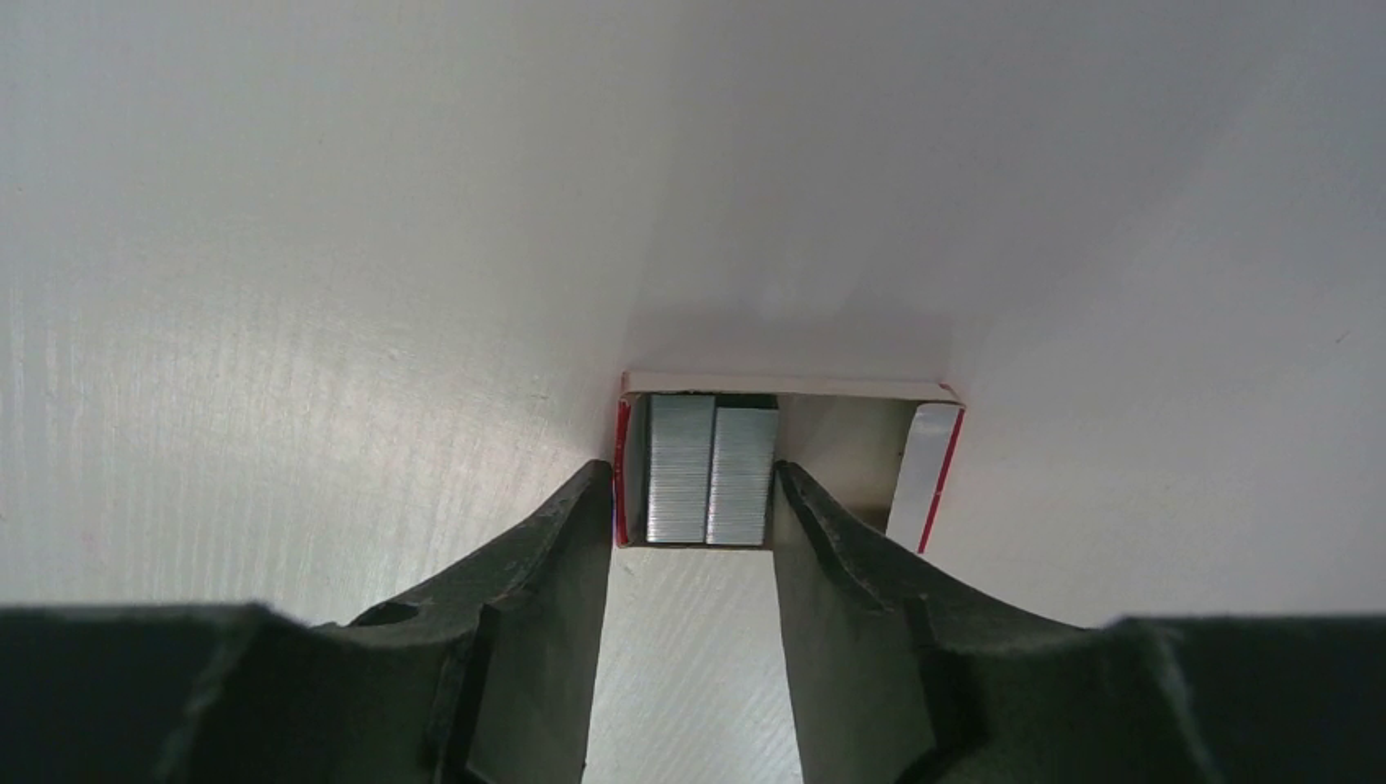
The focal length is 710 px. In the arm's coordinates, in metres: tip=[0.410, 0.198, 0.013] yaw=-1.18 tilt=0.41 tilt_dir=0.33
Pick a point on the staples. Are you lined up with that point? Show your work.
Staples: at (741, 476)
Going straight down, the gripper lands at: (690, 473)
Offset right in the picture ≈ 0.011 m
Offset up in the picture ≈ 0.003 m
Picture right, in the arm's axes = (cos(yaw), sin(yaw)) = (cos(-1.18), sin(-1.18)) = (0.381, -0.925)
Picture up, in the arm's axes = (-sin(yaw), cos(yaw)) = (0.925, 0.381)
Move = offset right · picture right + offset up · picture up = 0.011 · (0.381, -0.925) + 0.003 · (0.925, 0.381) = (0.007, -0.009) m
New position = tip + move = (0.410, 0.198) + (0.007, -0.009) = (0.417, 0.189) m
Distance to move = √(0.007² + (-0.009)²) = 0.011 m
Lined up (within 0.02 m)? 0.011 < 0.02, so yes
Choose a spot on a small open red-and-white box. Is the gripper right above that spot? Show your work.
Small open red-and-white box: at (916, 458)
Going straight down, the gripper lands at: (690, 473)
Offset right in the picture ≈ 0.047 m
Offset up in the picture ≈ 0.006 m
Picture right, in the arm's axes = (cos(yaw), sin(yaw)) = (cos(-1.18), sin(-1.18)) = (0.381, -0.925)
Picture up, in the arm's axes = (-sin(yaw), cos(yaw)) = (0.925, 0.381)
Move = offset right · picture right + offset up · picture up = 0.047 · (0.381, -0.925) + 0.006 · (0.925, 0.381) = (0.023, -0.041) m
New position = tip + move = (0.410, 0.198) + (0.023, -0.041) = (0.433, 0.157) m
Distance to move = √(0.023² + (-0.041)²) = 0.047 m
Lined up (within 0.02 m)? 0.047 ≥ 0.02, so no
